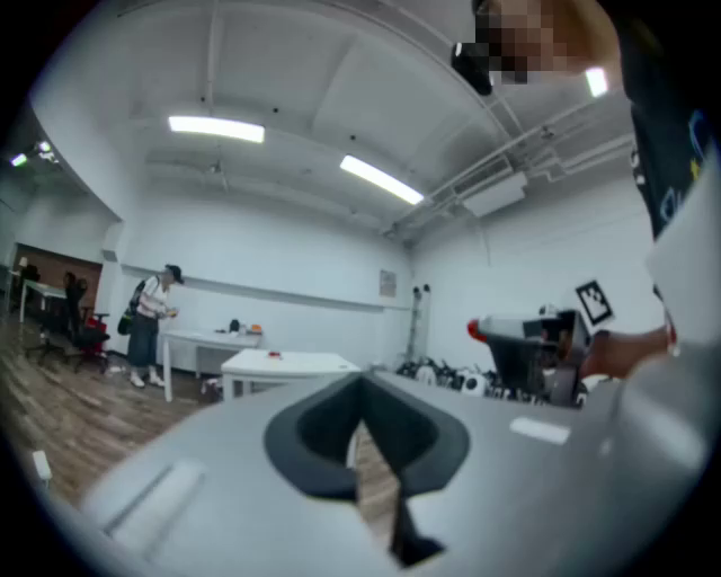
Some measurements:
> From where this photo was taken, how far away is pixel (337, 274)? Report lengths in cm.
301.5 centimeters
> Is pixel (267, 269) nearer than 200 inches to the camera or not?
yep
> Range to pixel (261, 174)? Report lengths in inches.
86.0 inches
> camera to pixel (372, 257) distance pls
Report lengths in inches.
135.6 inches
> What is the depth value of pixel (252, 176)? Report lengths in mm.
2131 millimeters
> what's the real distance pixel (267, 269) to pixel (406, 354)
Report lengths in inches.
120.9 inches
